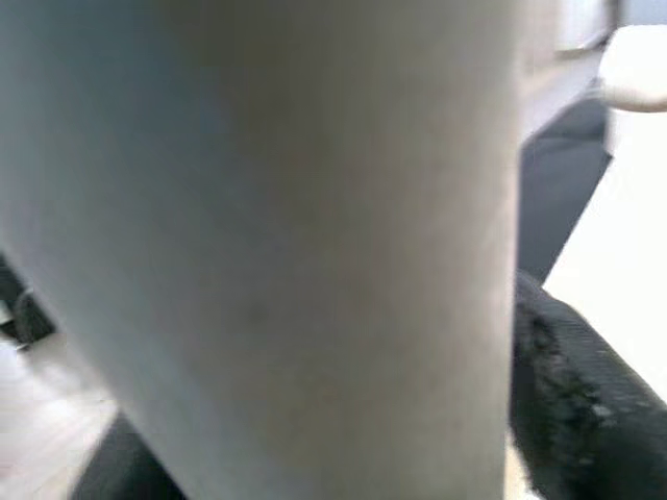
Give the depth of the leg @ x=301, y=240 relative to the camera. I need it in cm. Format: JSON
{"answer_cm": 5.0}
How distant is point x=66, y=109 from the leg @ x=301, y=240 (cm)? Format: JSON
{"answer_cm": 2.8}
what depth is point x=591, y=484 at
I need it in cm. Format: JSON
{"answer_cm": 5.8}
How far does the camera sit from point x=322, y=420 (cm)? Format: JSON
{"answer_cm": 6.2}
